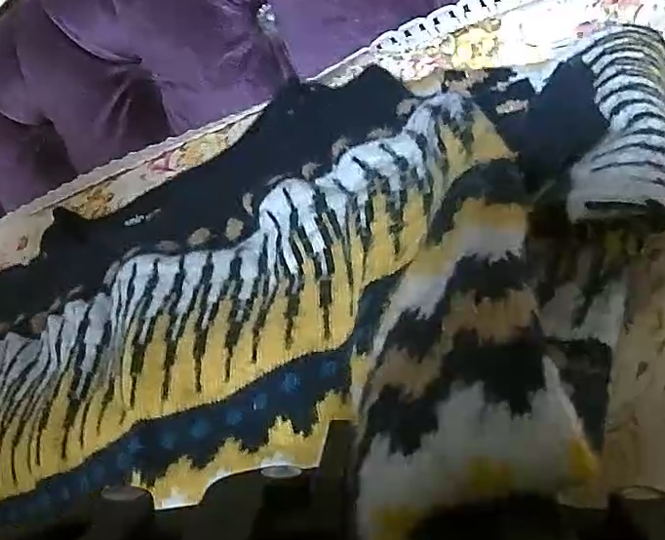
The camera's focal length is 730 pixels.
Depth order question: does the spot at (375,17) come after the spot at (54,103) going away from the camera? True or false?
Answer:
False
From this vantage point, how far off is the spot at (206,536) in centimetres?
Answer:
7.9
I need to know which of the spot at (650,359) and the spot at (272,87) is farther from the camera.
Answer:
spot at (272,87)
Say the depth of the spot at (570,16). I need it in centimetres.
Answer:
28.8
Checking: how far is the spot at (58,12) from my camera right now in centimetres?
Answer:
40.3
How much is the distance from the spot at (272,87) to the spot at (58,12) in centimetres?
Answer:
14.6
